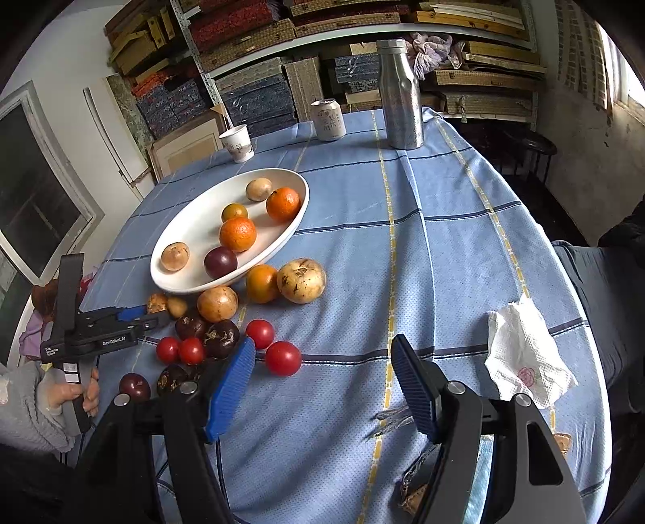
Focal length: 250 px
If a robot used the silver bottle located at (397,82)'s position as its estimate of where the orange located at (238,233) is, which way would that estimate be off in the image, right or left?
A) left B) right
B
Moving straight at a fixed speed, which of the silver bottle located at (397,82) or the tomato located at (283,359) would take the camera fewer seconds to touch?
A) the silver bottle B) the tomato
B
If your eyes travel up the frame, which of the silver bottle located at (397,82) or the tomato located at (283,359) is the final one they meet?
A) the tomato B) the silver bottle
B
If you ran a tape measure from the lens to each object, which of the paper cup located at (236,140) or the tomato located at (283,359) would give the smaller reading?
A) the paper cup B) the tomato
B
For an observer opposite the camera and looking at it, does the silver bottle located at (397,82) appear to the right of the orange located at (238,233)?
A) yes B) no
B
